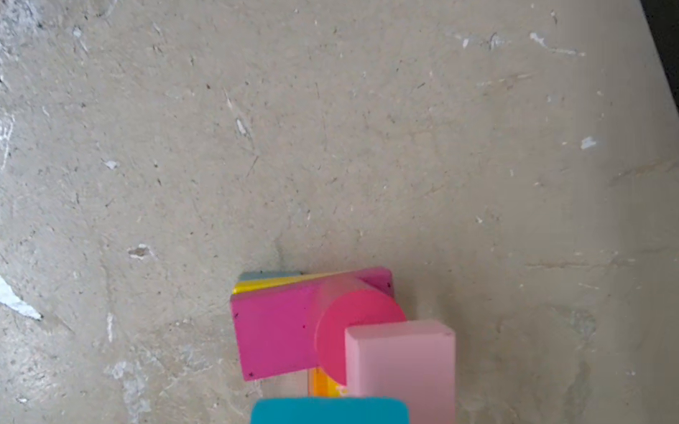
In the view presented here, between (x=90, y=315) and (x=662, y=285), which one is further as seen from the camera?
(x=662, y=285)

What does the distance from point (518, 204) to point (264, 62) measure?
0.139 m

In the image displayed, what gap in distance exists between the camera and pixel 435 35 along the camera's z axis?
24.3 cm

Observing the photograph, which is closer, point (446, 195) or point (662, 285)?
point (446, 195)

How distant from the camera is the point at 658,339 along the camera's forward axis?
0.267m

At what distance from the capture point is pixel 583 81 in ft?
0.846

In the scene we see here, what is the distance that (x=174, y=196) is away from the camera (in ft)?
0.726

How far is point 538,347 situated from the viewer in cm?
25.4

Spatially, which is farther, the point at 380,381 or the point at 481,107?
the point at 481,107

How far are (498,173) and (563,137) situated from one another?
0.124 ft

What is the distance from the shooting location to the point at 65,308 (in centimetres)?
21.2

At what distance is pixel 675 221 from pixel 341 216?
0.593ft

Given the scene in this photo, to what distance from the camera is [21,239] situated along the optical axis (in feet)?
0.687

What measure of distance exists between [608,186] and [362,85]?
137 millimetres

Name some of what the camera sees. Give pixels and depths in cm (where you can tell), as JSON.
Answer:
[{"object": "red cylinder", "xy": [358, 319], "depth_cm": 14.4}, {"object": "pale pink bar", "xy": [417, 394]}, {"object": "magenta block", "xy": [275, 332], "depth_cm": 17.0}]

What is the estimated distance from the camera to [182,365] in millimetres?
221

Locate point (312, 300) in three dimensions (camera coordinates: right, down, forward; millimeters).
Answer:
(-10, 30, 171)

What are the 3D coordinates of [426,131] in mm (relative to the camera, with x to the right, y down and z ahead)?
(41, -34, 243)
